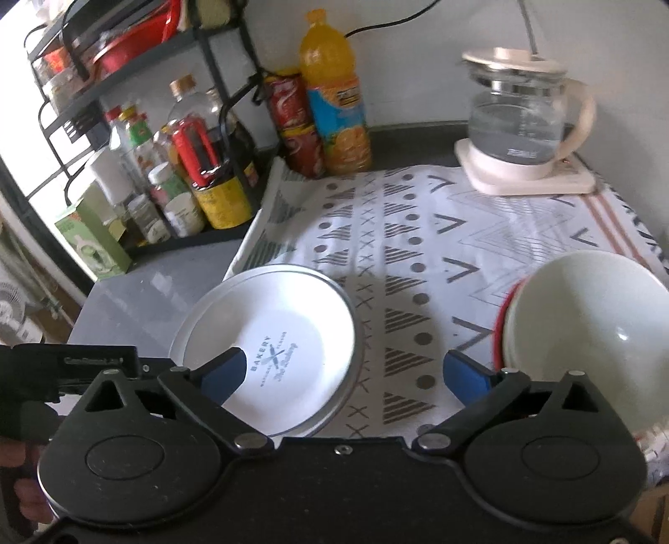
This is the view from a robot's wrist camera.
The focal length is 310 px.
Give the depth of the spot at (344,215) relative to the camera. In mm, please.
441 millimetres
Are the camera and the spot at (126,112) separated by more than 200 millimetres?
yes
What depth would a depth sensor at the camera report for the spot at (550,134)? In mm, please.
326 millimetres
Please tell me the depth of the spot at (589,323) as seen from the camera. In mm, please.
208 millimetres
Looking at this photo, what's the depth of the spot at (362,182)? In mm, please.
486 millimetres
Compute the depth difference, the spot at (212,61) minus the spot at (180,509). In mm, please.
254 millimetres
